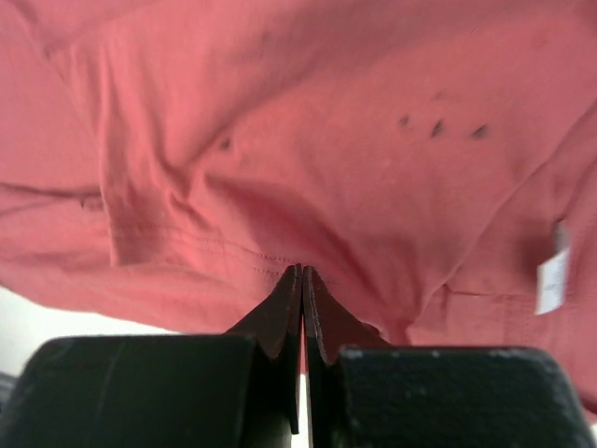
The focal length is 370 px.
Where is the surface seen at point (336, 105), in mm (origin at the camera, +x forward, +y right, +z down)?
(142, 12, -48)

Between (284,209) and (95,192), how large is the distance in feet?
0.381

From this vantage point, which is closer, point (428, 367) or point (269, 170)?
point (428, 367)

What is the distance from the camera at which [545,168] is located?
137 mm

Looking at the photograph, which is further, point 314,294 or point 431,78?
point 431,78

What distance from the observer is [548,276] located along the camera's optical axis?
0.135 metres

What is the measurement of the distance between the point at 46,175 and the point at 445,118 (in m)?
0.217

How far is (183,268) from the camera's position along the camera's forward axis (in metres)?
0.197

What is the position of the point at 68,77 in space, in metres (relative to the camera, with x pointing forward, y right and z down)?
(0.161, -0.106, -0.068)

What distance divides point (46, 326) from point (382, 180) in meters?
0.309

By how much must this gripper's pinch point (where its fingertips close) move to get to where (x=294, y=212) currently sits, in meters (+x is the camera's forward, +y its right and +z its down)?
(0.022, -0.004, -0.026)

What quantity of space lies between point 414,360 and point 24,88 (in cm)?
23.6

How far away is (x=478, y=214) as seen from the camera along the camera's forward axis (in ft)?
0.500

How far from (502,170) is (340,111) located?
0.220 ft

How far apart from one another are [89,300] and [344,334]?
0.225m

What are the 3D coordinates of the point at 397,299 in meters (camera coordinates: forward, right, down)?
(0.181, 0.045, 0.034)

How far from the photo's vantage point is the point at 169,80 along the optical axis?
0.500ft

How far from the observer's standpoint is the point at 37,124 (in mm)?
197

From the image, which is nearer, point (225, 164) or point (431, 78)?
point (431, 78)

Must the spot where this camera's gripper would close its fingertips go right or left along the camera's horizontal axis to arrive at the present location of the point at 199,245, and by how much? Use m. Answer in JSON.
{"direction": "left", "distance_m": 0.053}

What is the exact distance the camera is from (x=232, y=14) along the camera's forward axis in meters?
0.133

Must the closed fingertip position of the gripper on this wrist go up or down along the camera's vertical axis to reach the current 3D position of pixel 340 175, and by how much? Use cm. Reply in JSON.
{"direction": "up", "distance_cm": 4.1}

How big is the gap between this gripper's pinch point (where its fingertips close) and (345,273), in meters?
0.034

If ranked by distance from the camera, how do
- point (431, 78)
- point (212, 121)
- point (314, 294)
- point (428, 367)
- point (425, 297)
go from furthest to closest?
point (425, 297), point (212, 121), point (431, 78), point (314, 294), point (428, 367)

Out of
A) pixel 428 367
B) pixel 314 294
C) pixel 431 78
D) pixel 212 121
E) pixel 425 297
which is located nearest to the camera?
pixel 428 367

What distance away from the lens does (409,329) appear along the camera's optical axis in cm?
18.9

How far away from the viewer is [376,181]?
154mm
